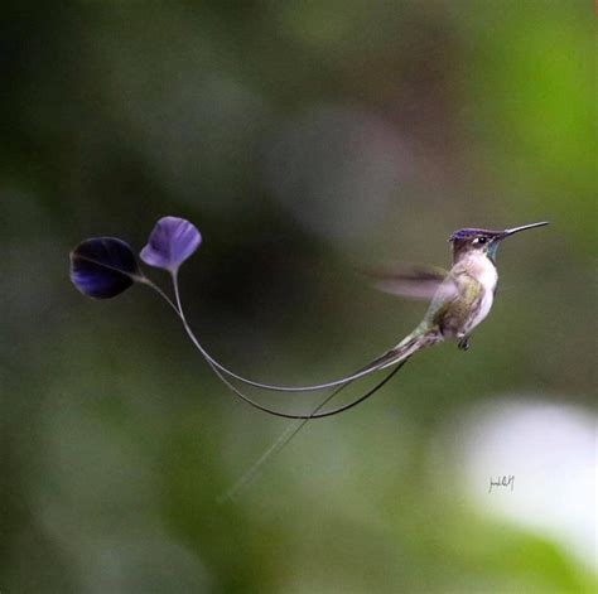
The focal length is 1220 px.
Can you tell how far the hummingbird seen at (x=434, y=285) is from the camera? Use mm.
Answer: ~421mm.
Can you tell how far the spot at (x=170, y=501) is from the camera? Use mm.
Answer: ~473mm.
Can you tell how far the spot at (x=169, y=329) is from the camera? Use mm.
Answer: ~482mm.
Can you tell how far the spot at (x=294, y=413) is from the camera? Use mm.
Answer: ~472mm.
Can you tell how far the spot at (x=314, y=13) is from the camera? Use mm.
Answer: ~483mm.
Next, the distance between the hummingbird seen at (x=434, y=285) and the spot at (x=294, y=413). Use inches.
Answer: ~3.4in.
